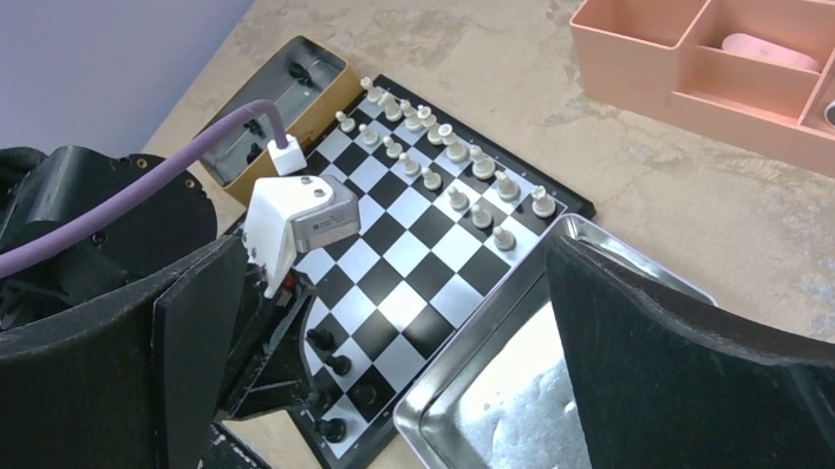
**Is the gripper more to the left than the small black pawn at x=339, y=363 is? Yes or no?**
No.

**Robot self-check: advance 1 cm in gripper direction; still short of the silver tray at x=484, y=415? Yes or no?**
Yes.

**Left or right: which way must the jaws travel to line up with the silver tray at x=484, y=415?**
It's right for the silver tray at x=484, y=415.

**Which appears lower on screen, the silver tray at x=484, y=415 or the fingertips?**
The silver tray at x=484, y=415 is lower in the image.

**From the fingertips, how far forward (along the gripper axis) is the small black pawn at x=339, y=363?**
6.7 cm.

